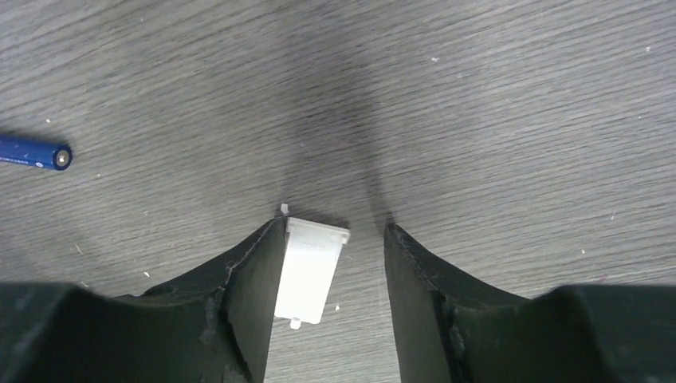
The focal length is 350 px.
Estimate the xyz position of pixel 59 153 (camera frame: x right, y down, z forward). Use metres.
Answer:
(-0.108, -0.015, 0.131)

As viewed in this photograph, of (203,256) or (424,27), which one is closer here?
(424,27)

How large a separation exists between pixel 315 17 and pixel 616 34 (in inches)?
3.90

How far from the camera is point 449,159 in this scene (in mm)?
134

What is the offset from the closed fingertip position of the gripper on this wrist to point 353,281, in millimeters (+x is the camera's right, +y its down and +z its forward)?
(10, 26, 16)

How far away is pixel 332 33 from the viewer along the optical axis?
4.50 inches

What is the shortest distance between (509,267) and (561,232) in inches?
1.06

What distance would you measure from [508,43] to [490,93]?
0.017 meters

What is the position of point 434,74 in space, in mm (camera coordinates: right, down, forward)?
(33, -41, 120)

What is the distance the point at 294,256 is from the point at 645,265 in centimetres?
16.0

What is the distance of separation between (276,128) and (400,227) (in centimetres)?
6.4

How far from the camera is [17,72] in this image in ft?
0.404

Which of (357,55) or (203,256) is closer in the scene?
(357,55)

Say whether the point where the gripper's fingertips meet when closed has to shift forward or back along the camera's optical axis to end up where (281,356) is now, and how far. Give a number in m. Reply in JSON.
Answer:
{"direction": "forward", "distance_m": 0.044}

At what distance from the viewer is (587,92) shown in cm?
12.1

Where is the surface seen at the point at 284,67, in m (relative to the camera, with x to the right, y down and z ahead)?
(-0.019, -0.044, 0.120)

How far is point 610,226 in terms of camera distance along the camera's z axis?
0.147 m

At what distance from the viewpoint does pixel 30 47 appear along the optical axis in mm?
119

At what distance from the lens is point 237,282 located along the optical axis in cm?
8.3

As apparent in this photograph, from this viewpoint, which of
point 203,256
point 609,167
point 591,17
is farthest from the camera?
point 203,256

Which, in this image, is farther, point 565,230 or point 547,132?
point 565,230

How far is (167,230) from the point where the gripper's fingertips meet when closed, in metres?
0.075

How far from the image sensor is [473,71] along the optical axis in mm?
119

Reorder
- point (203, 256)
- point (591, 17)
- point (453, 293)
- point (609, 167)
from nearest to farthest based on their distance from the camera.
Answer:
point (453, 293), point (591, 17), point (609, 167), point (203, 256)

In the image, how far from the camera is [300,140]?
0.435ft

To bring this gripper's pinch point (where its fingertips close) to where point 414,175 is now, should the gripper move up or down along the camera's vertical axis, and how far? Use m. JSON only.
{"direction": "up", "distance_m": 0.024}

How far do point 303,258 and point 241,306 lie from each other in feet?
0.239
